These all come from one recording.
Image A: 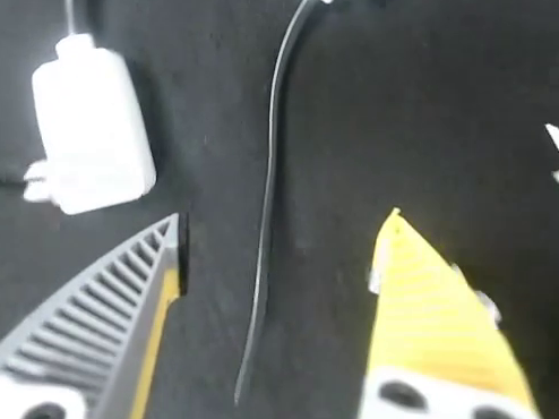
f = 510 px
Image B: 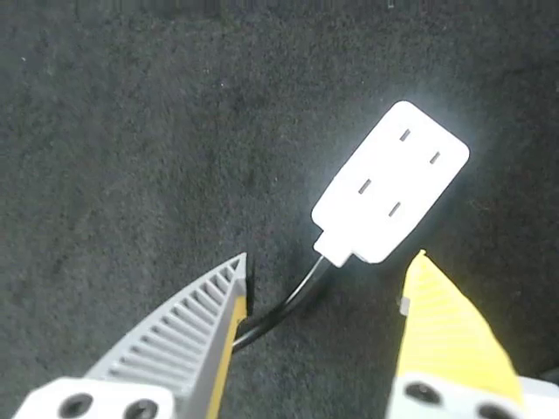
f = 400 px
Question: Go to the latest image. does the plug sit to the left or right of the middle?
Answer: right

